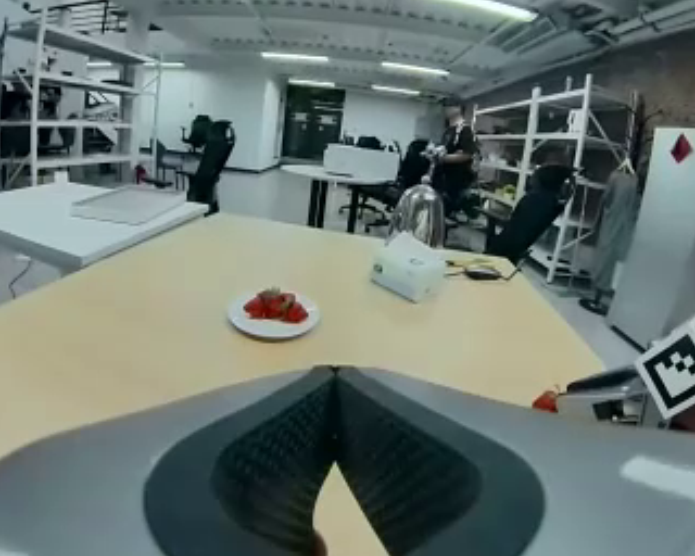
What's the 3D distance the point at (x=229, y=29) to the point at (x=609, y=242) (m)? A rough figure will do.
Approx. 5.5 metres
What's the 3D distance the point at (x=209, y=376) to the point at (x=561, y=135) (m)? A rough figure will do.
Approx. 3.7 metres
What's the 3D distance the point at (x=520, y=348) to the point at (x=253, y=248) (m)? A rough figure will do.
Approx. 0.6 metres
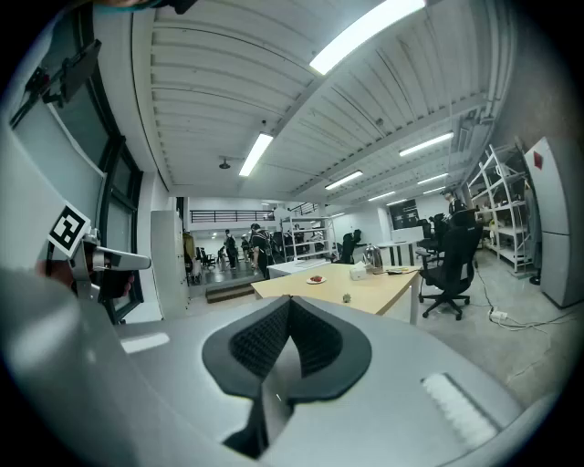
What's the 3D distance the point at (x=338, y=162) to the point at (x=396, y=150) (m)? A rough figure will do.
Approx. 1.5 metres
What's the 3D distance the point at (x=310, y=176) to the point at (x=202, y=120) (m)? A rough figure will do.
Approx. 2.9 metres
What's the 3D distance the point at (x=228, y=293) to the point at (x=357, y=165) (m)? A rough figure will do.
Approx. 4.6 metres
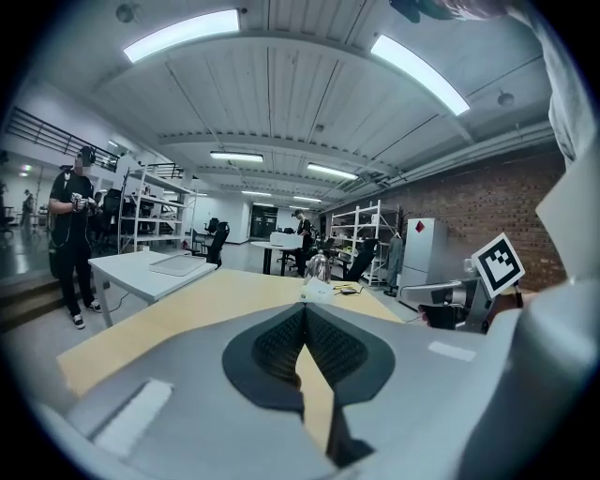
What's the 3D distance the point at (x=218, y=232) to the point at (x=271, y=209) (m)? A rough figure will do.
Approx. 3.3 metres
What's the 3D distance the point at (x=224, y=270) to the point at (x=272, y=133) (m)? A rough figure will do.
Approx. 2.6 metres
What's the 3D distance the point at (x=386, y=318) to the point at (x=389, y=117) (m)? A rough figure will do.
Approx. 2.5 metres
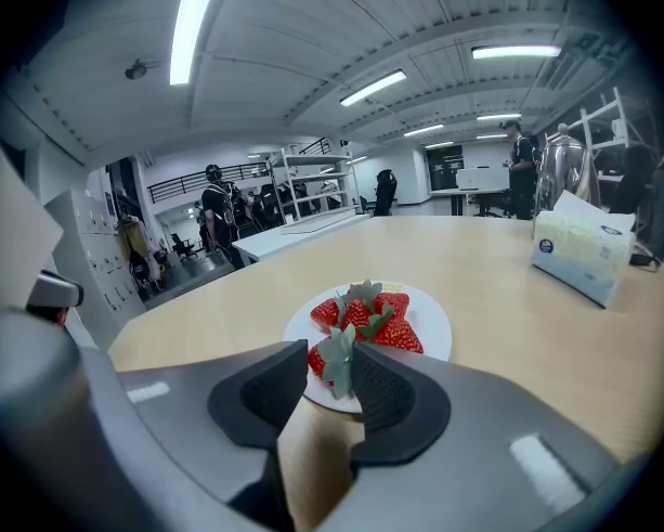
What's the 3D distance the point at (x=330, y=270) to the point at (x=252, y=354) (m)? A rough figure will do.
Approx. 0.2 metres
What's the 3D distance the point at (x=306, y=264) to the point at (x=447, y=345) (m)? A rough figure will do.
Approx. 0.3 metres
What's the 3D distance the point at (x=310, y=128) to the point at (x=294, y=388) (m)? A rough figure will do.
Approx. 4.6 metres
